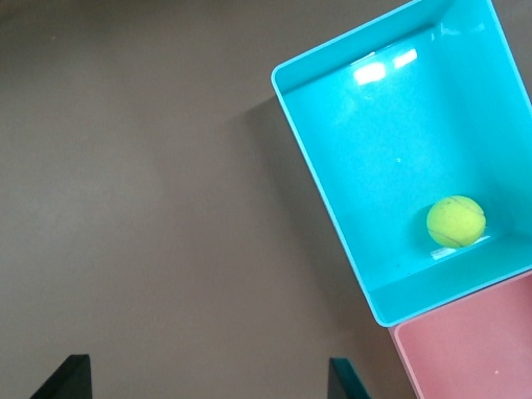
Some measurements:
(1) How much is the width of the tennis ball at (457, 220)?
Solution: Roughly 6.5 centimeters.
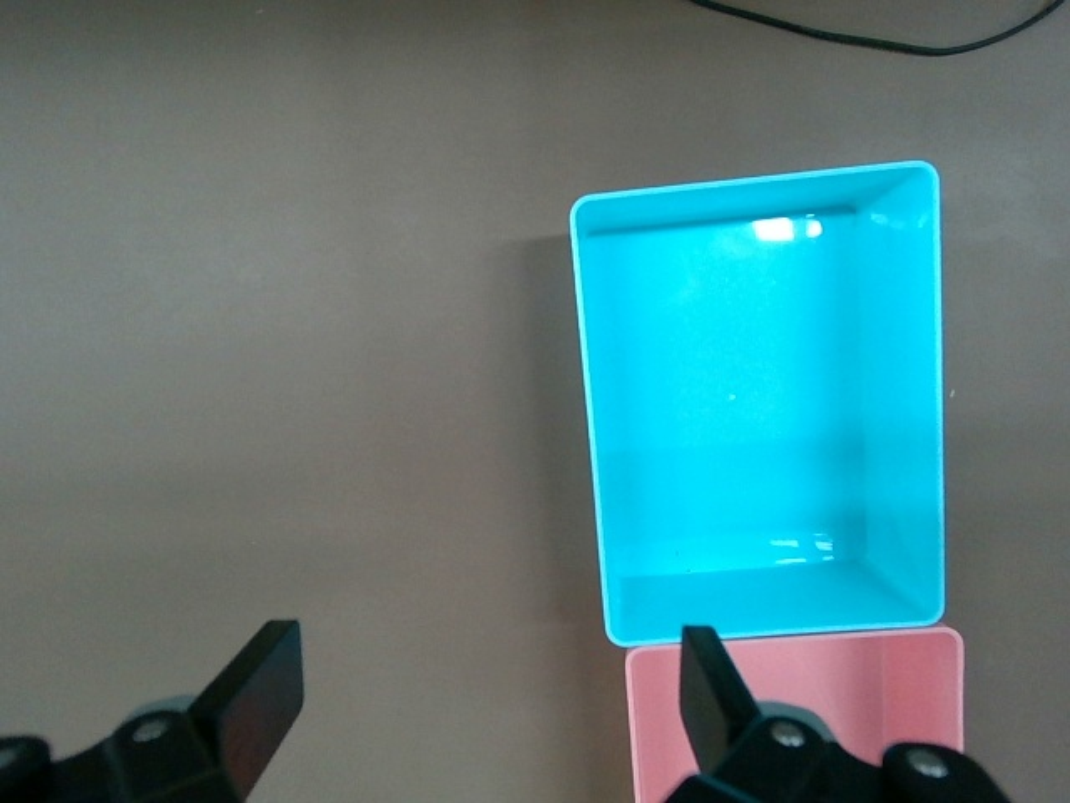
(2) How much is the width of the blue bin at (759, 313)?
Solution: Roughly 25.7 centimeters.
